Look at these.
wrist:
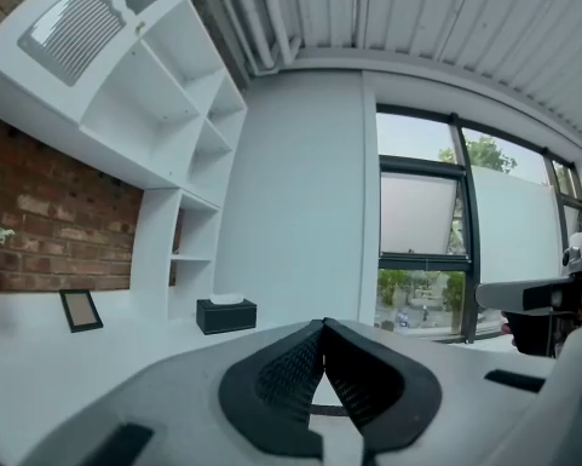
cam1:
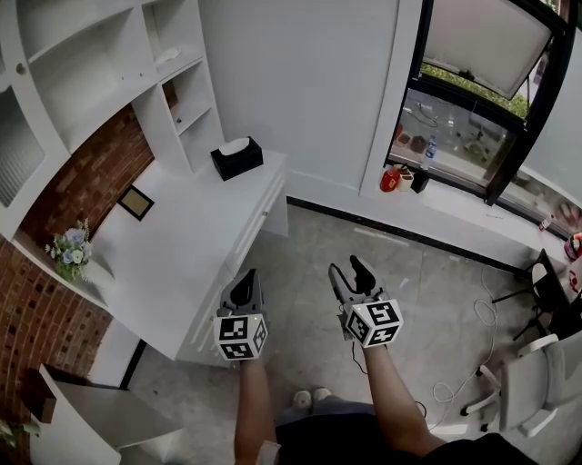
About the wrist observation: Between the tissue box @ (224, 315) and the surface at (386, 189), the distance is 1.50 m.
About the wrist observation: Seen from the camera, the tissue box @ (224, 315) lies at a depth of 0.61 m.
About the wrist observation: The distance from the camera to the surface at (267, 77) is 1.44 m.
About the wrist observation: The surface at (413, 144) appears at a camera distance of 1.40 m.
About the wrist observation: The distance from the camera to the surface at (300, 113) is 1.29 m.
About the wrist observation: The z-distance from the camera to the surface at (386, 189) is 1.43 m.
